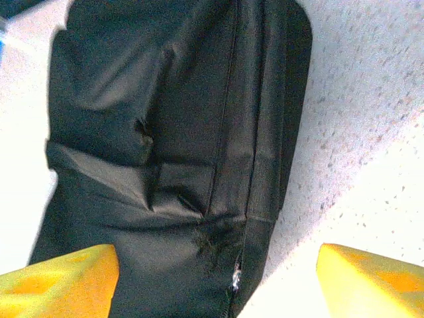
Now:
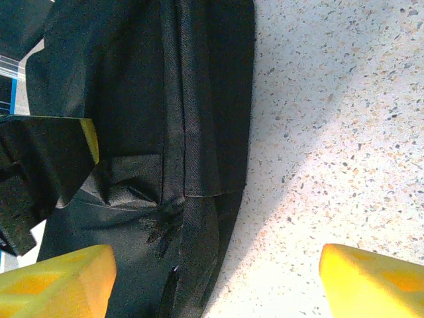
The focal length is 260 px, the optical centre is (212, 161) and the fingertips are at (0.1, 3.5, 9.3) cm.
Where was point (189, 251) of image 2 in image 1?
[245, 270]
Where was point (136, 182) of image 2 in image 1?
[185, 191]
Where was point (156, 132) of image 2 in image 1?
[211, 144]
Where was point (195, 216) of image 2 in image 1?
[257, 238]
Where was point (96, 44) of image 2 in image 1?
[163, 45]
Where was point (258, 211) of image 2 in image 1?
[292, 232]
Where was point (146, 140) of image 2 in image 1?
[200, 150]
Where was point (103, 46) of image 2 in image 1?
[173, 49]
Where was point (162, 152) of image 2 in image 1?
[215, 165]
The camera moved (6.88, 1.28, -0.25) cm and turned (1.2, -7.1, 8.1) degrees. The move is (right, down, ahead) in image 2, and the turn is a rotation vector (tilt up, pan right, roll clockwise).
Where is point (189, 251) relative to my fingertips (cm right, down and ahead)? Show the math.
Same point in image 1: (245, 270)
Lens distortion: small
Without the rotation = (245, 270) rotated by (-1.2, 7.1, -8.1) degrees = (295, 271)
Disparity in x = 295 − 189 = 106 px
Pixels from centre = 295 − 212 = 83 px
Depth = (focal length × move right − pixels from centre × move ahead) ÷ disparity = (260 × 6.88 − 83 × (-0.25)) ÷ 106 = (1788.8 − (-20.75)) ÷ 106 = 1809.55 ÷ 106 = 17.1 cm
Right of the camera = (x − centre x) × depth ÷ focal length = (189 − 212) × 17.1 ÷ 260 = -1.5 cm
Down from the camera = (y − centre y) × depth ÷ focal length = (251 − 161) × 17.1 ÷ 260 = 5.9 cm
Offset = (right, down, depth) − fingertips = (-1.5, 5.9, 17.1) − (0.1, 3.5, 9.3) = (-1.6, 2.4, 7.8) cm
Between the fingers? no
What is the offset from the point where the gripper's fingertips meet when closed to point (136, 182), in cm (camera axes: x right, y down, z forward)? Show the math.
Same point in image 1: (185, 191)
Lens distortion: small
Without the rotation = (185, 191) rotated by (-1.2, 7.1, -8.1) degrees = (222, 198)
Disparity in x = 222 − 136 = 86 px
Pixels from centre = 222 − 212 = 10 px
Depth = (focal length × move right − pixels from centre × move ahead) ÷ disparity = (260 × 6.88 − 10 × (-0.25)) ÷ 86 = (1788.8 − (-2.5)) ÷ 86 = 1791.3 ÷ 86 = 20.8 cm
Right of the camera = (x − centre x) × depth ÷ focal length = (136 − 212) × 20.8 ÷ 260 = -6.1 cm
Down from the camera = (y − centre y) × depth ÷ focal length = (182 − 161) × 20.8 ÷ 260 = 1.7 cm
Offset = (right, down, depth) − fingertips = (-6.1, 1.7, 20.8) − (0.1, 3.5, 9.3) = (-6.2, -1.8, 11.5) cm
Between the fingers? no
